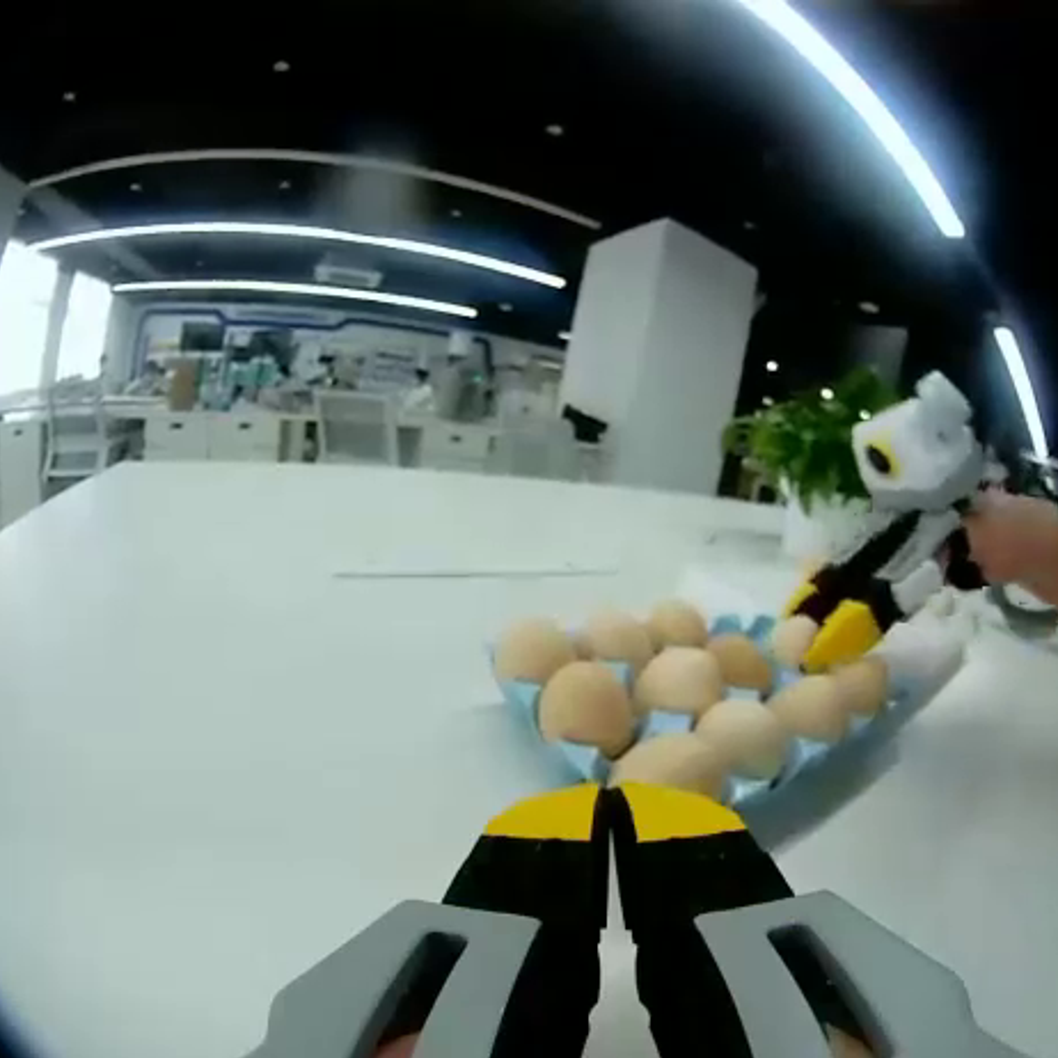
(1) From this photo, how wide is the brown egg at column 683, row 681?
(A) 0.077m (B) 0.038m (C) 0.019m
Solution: B
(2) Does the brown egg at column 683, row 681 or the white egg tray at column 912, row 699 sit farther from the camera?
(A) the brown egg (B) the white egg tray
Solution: B
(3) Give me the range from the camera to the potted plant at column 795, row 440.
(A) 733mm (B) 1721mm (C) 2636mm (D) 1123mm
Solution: A
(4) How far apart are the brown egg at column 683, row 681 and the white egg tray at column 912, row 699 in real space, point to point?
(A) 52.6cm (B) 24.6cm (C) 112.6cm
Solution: B
